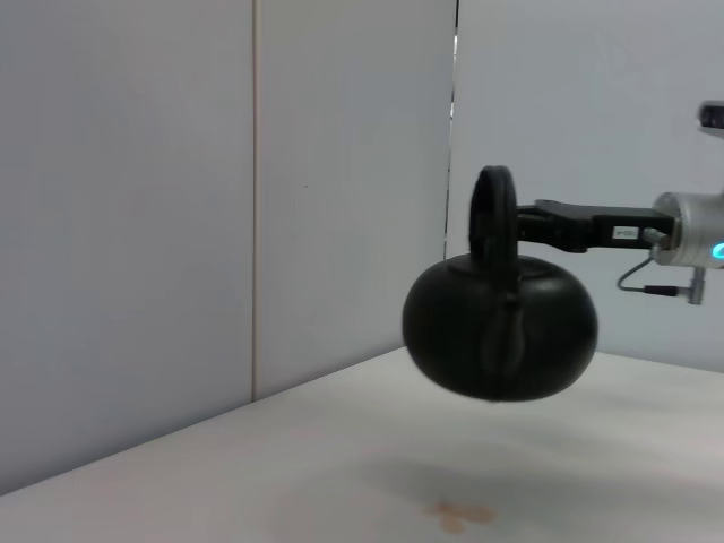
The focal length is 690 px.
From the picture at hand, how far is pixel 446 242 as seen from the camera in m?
0.978

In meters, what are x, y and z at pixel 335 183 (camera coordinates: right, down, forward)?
(-0.020, -0.098, 0.747)

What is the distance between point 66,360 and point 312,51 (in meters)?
0.378

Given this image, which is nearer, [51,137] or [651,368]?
[51,137]

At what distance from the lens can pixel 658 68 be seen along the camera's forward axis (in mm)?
804

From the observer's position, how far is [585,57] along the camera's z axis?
0.846 metres

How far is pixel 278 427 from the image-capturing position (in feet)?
2.004

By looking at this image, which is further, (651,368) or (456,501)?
(651,368)

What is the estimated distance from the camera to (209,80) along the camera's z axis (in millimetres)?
586

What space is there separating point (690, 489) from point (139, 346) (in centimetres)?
43.2

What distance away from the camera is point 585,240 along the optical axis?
1.644 ft

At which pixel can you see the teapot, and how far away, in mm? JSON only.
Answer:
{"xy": [500, 328], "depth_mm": 414}

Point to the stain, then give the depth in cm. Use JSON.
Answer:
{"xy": [458, 517], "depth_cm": 45.7}

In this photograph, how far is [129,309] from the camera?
54.9 centimetres

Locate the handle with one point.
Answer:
[494,216]

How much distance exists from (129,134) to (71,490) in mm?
263

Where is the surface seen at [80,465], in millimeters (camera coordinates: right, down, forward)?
(-209, 147, 532)

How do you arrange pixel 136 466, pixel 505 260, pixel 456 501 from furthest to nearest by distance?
pixel 136 466, pixel 456 501, pixel 505 260

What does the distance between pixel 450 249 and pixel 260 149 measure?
408 mm

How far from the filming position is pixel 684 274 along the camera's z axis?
82.3cm
